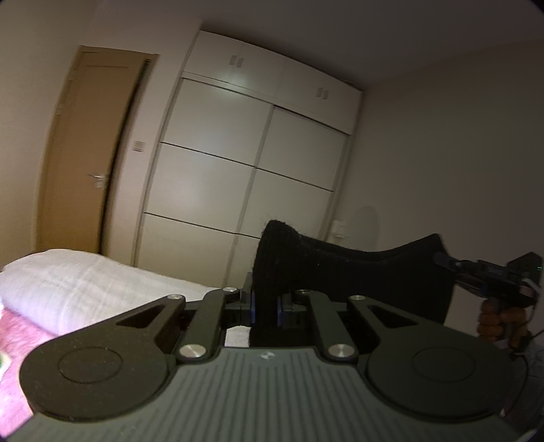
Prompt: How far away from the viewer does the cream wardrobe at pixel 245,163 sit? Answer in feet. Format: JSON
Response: {"result_ft": 7.0}

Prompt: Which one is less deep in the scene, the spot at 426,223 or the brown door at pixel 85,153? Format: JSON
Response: {"result": "spot at 426,223"}

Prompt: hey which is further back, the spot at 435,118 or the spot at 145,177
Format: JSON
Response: {"result": "spot at 145,177"}

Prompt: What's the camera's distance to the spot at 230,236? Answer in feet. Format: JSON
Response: {"result_ft": 7.2}

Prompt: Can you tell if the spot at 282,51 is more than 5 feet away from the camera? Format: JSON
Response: {"result": true}

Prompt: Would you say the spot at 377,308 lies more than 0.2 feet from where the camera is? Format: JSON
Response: {"result": true}

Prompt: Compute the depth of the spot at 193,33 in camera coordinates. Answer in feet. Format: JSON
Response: {"result_ft": 5.8}

